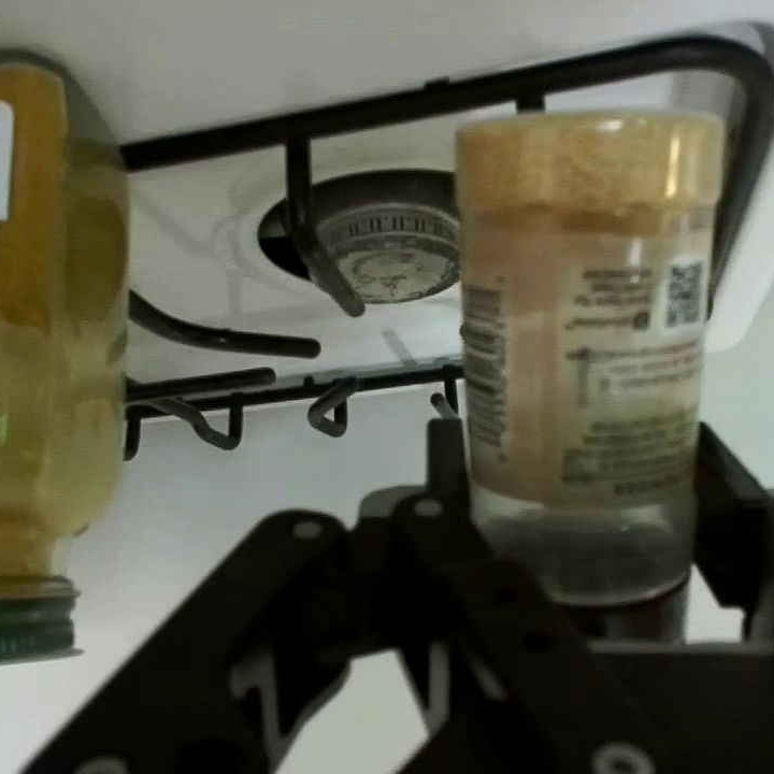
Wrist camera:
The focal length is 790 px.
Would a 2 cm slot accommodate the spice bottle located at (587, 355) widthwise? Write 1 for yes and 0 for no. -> 0
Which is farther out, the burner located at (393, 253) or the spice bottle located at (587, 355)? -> The burner.
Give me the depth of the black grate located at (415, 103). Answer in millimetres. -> The depth is 178 mm.
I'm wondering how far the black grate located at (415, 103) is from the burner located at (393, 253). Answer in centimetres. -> The distance is about 10.4 cm.
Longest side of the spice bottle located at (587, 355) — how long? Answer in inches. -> It's 3.1 in long.
